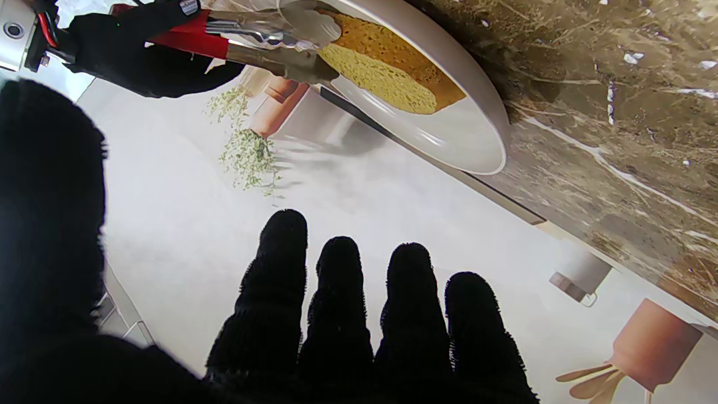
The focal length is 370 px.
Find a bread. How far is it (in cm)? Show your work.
Pixel: (370, 55)
Opposite edges: (341, 36), (446, 105)
Apparent span = √((446 − 341)² + (105 − 36)²) = 126 px
Real span ≈ 10.2 cm
Distance = focal length × real span ÷ apparent span = 370 × 10.2 ÷ 126 = 30.0 cm
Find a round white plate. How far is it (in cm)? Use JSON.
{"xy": [458, 135], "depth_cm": 35.1}
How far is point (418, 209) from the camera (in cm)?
66.0
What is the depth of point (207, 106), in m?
0.932
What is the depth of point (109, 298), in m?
0.840
